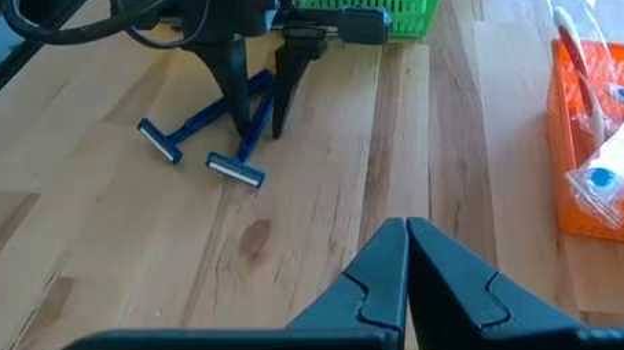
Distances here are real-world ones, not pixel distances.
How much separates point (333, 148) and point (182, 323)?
0.154 metres

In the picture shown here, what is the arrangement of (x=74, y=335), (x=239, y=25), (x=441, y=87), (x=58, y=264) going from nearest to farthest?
(x=239, y=25) → (x=74, y=335) → (x=58, y=264) → (x=441, y=87)

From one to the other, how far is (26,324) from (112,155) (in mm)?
125

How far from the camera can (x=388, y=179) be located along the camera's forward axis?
313 millimetres

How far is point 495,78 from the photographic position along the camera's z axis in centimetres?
37.3

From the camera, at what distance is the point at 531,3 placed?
0.444 m

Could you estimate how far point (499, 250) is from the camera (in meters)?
0.271

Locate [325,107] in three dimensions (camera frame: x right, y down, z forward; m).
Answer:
(0.012, -0.055, 0.364)

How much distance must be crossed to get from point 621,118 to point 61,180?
0.397 m

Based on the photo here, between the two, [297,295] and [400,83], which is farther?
[400,83]

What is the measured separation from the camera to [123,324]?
0.266m

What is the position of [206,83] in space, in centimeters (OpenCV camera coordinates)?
(-8.9, -8.0, 39.4)

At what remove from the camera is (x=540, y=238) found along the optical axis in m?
0.273

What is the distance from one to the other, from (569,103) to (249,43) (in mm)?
286

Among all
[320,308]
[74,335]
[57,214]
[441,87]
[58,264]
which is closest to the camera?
[320,308]

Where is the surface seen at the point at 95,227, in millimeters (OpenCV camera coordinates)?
(-139, 33, 309)

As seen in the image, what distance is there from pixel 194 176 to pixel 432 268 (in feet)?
0.900

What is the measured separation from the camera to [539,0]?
44.7cm

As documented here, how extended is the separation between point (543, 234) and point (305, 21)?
21.1cm

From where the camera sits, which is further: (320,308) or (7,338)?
(7,338)

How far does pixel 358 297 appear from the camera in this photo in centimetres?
6.6

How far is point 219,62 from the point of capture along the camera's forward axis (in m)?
0.310

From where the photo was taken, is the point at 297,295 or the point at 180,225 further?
the point at 180,225
